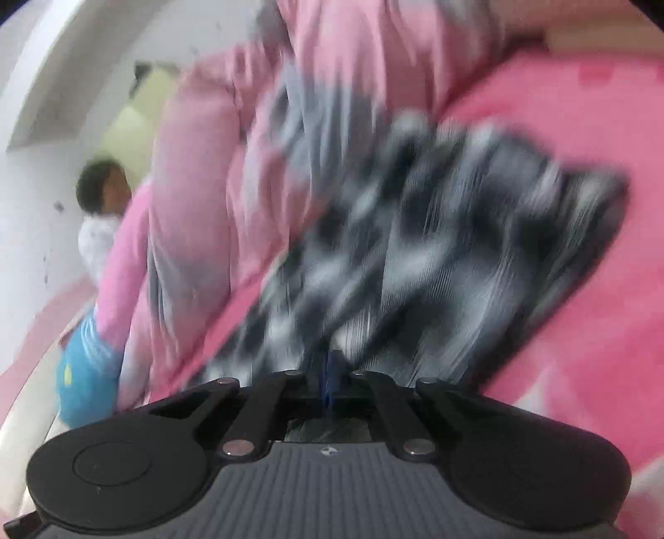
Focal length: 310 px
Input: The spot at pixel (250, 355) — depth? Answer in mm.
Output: 262 millimeters
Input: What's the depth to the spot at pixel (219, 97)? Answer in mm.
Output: 426 millimeters
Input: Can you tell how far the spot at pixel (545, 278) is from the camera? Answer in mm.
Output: 94 millimeters
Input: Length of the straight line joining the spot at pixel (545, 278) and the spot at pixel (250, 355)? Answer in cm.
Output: 23.4 centimeters
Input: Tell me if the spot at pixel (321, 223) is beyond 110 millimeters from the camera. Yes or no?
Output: yes
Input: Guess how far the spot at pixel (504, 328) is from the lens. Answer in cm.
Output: 9.8 centimeters
